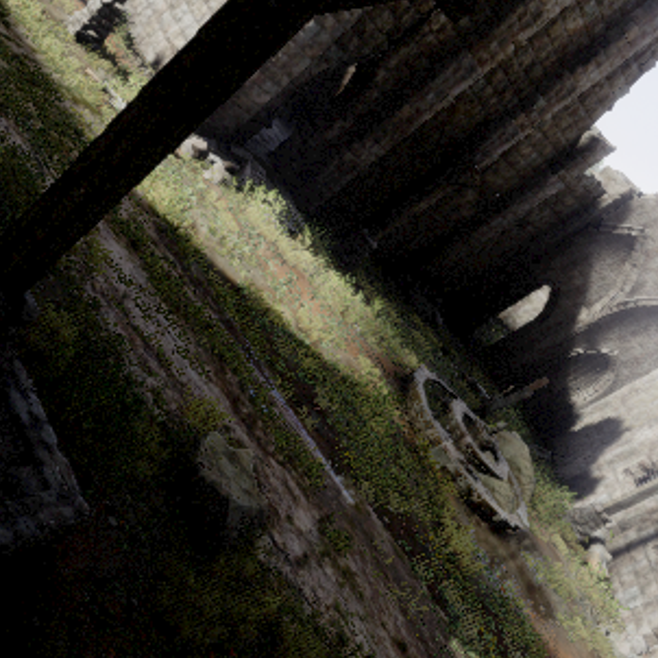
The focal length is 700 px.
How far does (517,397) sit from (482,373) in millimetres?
9066

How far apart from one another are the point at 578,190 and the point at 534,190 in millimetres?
3315

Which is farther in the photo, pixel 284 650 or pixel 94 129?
pixel 94 129

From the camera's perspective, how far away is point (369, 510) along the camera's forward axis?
11.9 meters

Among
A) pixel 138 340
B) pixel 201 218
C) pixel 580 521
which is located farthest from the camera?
pixel 580 521

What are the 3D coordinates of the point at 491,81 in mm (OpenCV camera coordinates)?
(4568, -7301, 21281)

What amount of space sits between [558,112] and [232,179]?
12.7 meters

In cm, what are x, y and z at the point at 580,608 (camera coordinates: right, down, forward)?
(559, 643, 1818)

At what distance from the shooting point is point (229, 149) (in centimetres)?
1734

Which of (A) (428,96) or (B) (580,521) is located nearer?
(A) (428,96)

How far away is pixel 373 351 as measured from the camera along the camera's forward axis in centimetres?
1800

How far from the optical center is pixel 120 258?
31.8 feet

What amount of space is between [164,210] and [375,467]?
609 centimetres

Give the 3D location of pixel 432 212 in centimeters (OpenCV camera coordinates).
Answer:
(353, -429, 2624)

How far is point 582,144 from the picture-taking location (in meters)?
26.8

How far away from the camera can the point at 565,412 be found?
35.0m

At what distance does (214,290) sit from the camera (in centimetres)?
1216

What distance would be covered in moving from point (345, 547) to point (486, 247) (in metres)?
22.0

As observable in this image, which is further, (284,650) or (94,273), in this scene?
(94,273)

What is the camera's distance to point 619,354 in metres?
33.9

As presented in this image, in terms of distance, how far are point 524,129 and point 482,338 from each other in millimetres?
16766

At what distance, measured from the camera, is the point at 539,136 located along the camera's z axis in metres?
25.1

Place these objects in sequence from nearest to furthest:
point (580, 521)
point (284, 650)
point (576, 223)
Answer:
point (284, 650), point (580, 521), point (576, 223)
